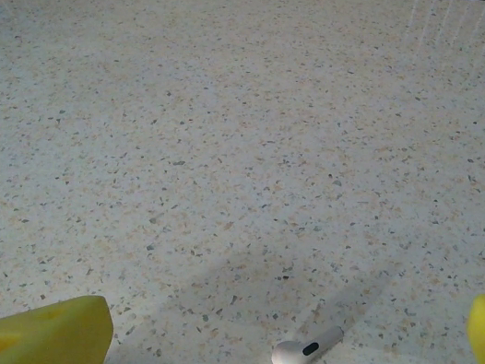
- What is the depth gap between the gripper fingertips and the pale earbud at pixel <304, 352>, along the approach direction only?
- 3.3 centimetres.
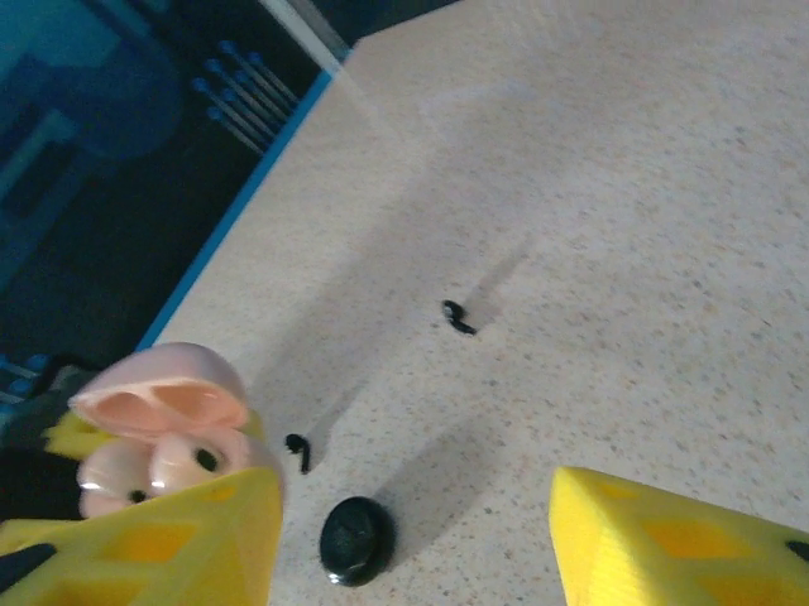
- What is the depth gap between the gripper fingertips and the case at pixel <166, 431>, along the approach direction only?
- 2.4 centimetres.
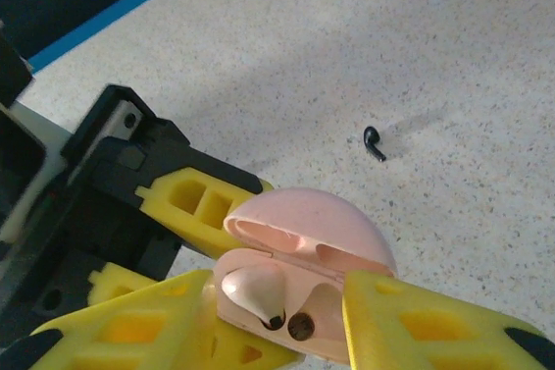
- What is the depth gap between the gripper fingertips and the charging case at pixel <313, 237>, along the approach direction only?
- 0.6 centimetres.
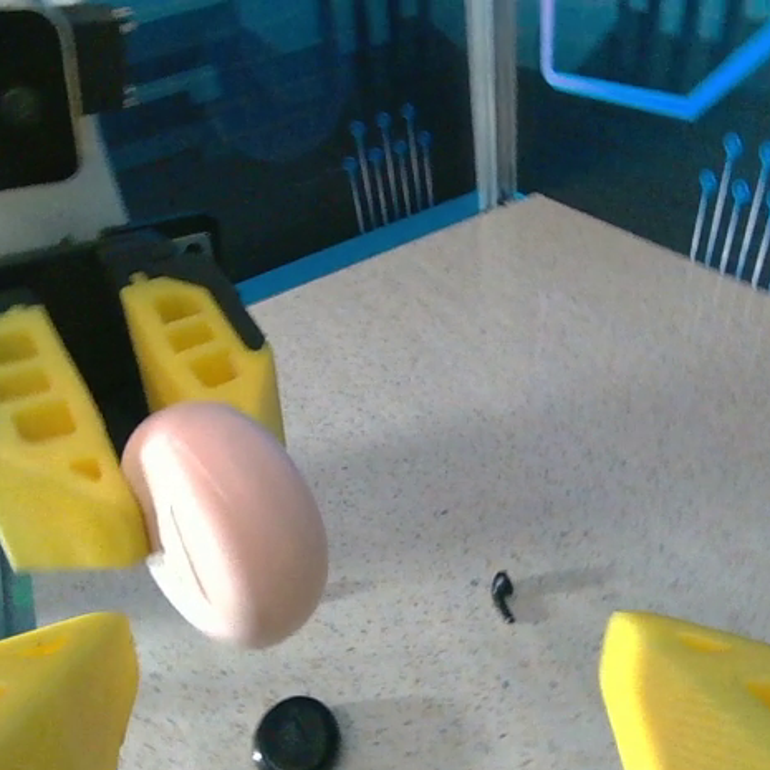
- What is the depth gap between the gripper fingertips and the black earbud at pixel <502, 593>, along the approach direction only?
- 25.2 centimetres.
